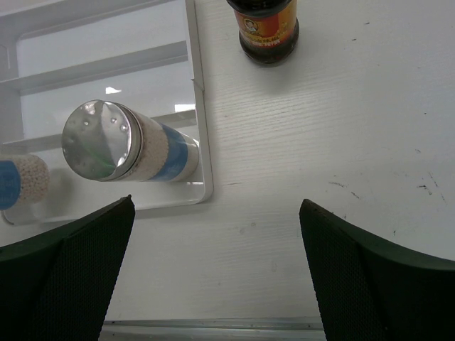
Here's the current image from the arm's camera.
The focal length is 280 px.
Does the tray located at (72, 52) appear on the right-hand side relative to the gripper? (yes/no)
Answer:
No.
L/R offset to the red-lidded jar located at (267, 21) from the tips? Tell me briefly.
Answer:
For the red-lidded jar located at (267, 21): 1.6 in right.
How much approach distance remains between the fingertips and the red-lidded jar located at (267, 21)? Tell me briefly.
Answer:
About 6.8 in along the axis.
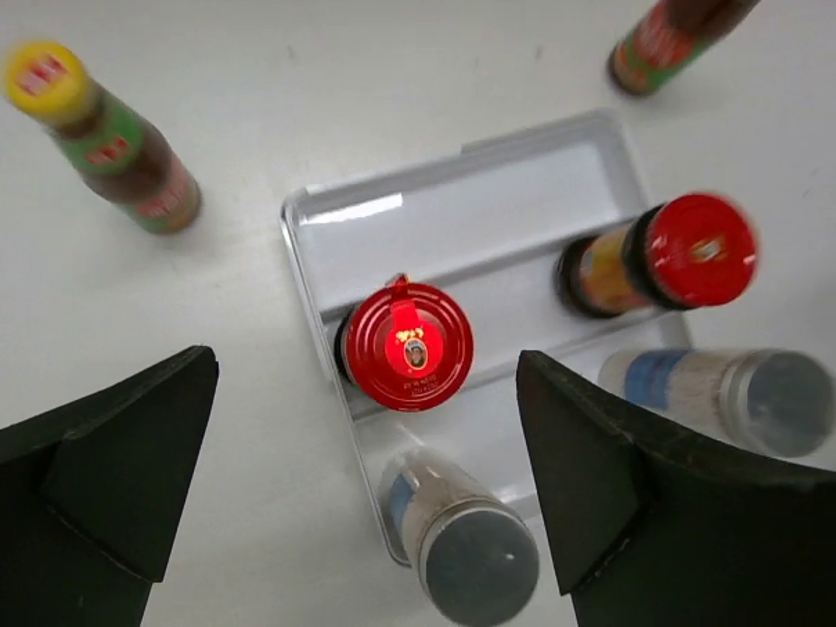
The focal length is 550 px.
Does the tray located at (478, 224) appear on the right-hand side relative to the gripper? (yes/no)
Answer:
Yes.
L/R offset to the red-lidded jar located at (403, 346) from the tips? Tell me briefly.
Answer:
For the red-lidded jar located at (403, 346): 0.6 in right.
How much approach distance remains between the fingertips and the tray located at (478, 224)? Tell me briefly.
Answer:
About 9.3 in along the axis.
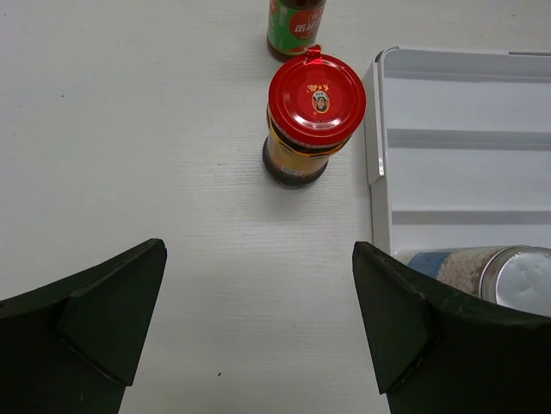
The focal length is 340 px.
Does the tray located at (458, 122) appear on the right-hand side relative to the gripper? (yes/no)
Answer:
Yes.
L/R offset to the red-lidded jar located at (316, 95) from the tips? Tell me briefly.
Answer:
For the red-lidded jar located at (316, 95): 1.4 in right.
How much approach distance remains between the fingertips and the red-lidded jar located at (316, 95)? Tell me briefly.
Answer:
About 4.6 in along the axis.
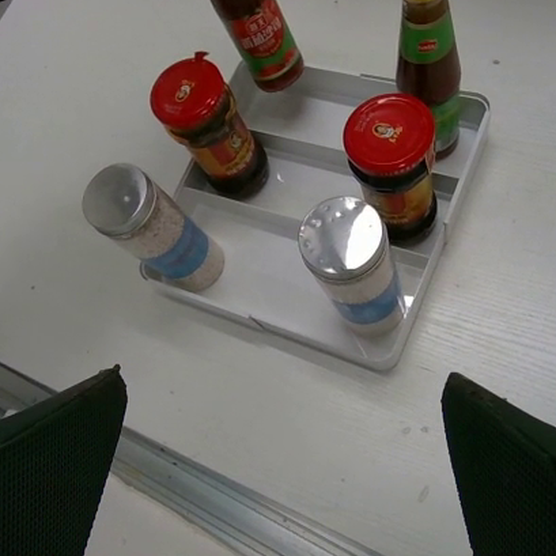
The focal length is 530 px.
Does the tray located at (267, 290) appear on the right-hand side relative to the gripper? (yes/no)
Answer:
No.
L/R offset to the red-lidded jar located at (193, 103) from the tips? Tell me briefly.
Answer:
For the red-lidded jar located at (193, 103): 3.4 in left.
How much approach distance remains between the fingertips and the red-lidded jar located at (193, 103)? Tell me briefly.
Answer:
About 13.0 in along the axis.
